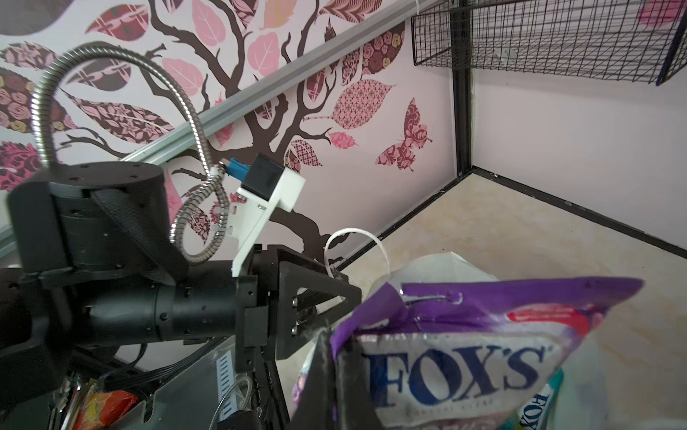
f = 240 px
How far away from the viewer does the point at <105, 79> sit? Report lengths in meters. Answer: ~0.35 m
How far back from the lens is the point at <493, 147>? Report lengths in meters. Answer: ~0.66 m
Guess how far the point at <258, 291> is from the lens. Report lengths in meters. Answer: ~0.18 m
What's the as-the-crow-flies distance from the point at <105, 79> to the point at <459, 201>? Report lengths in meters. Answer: ~0.77 m
